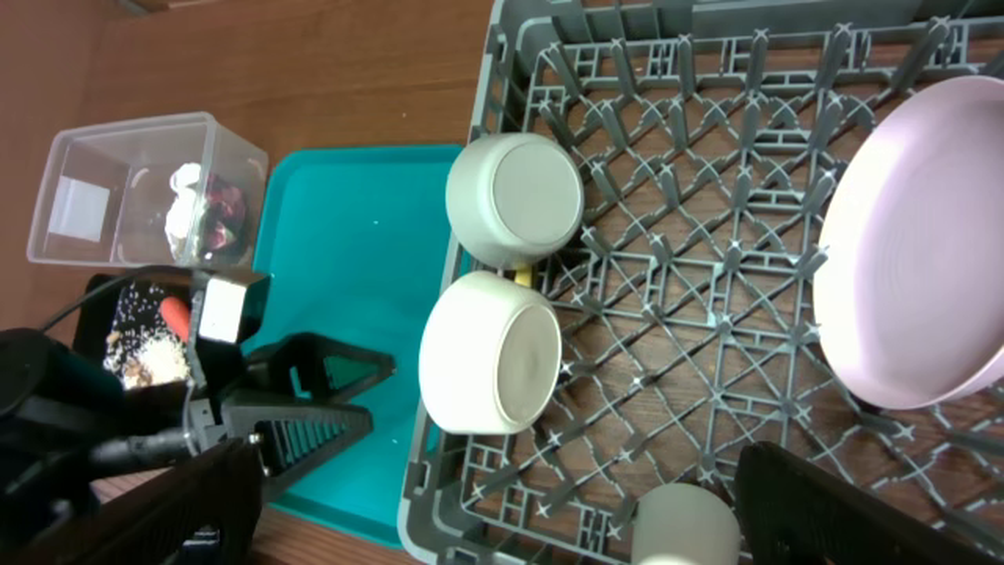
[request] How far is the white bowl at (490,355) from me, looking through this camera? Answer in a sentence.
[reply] Relative to the camera, the white bowl at (490,355) sits at a depth of 34.1 cm.
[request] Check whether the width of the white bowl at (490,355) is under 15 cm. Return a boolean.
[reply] True
